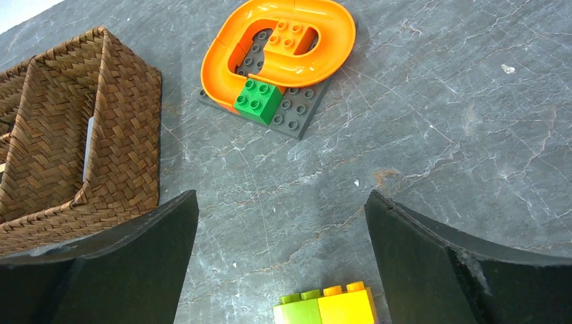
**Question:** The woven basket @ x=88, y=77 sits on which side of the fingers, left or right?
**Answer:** I'm going with left.

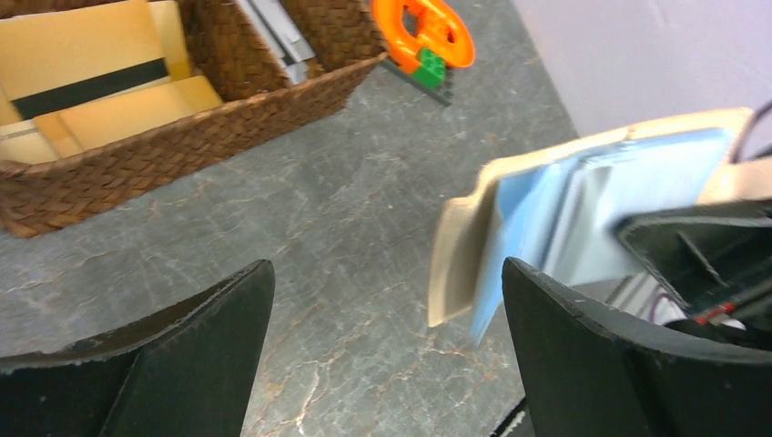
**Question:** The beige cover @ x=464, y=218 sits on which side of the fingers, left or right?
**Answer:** I'm going with right.

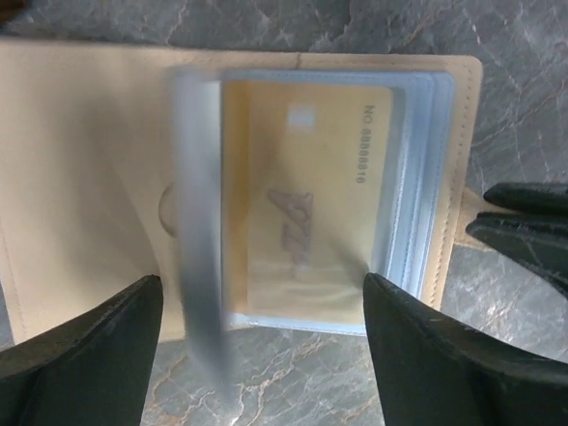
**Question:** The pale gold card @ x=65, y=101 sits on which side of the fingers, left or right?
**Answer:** I'm going with left.

